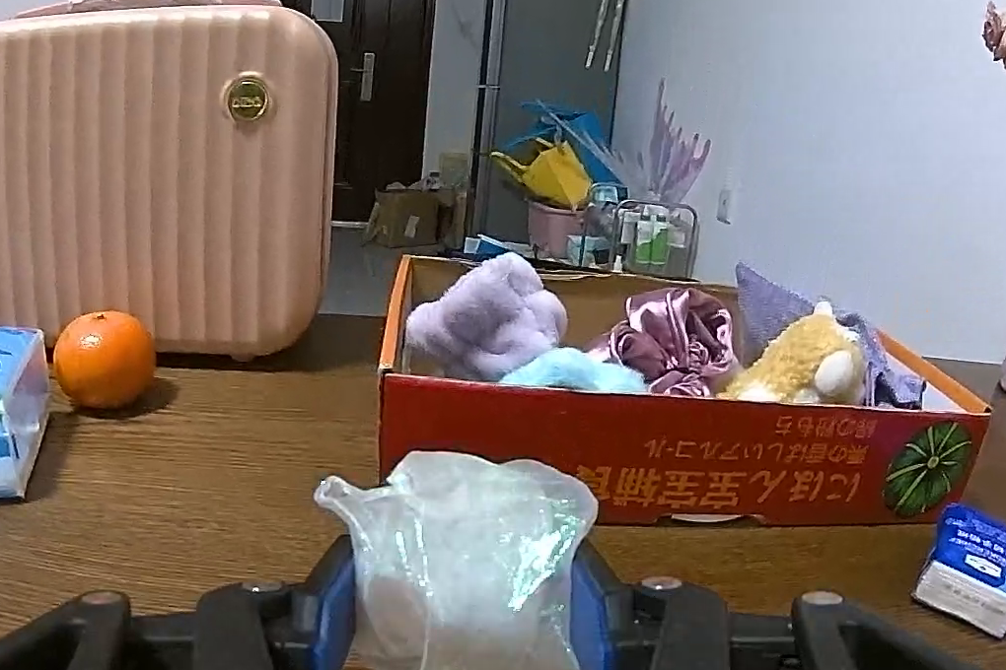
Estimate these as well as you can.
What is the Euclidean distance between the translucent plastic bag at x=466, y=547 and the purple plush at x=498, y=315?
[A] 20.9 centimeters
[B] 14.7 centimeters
A
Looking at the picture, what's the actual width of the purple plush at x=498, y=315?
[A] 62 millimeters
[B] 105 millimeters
A
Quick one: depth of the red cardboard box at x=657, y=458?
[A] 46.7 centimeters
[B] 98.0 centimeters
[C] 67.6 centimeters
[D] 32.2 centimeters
D
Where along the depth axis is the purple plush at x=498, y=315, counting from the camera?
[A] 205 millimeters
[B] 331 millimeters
B
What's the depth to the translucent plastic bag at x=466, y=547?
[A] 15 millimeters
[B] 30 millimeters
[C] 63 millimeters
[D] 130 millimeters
D
